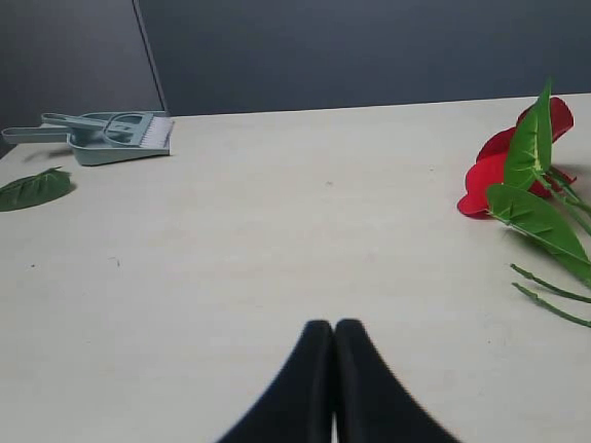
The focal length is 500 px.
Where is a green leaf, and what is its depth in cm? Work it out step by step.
Location: (44, 187)
Endpoints: (29, 176), (38, 204)
Apparent size = sqrt((38 - 29)^2 + (204 - 176)^2) = 29 px
Real size ≈ 3.1 cm
Depth = focal length * real size / apparent size = 500 * 3.1 / 29 = 53.4 cm
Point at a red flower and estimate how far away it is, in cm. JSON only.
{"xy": [487, 172], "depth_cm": 43.9}
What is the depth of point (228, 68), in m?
0.806
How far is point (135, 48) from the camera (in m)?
0.844
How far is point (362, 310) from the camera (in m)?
0.354
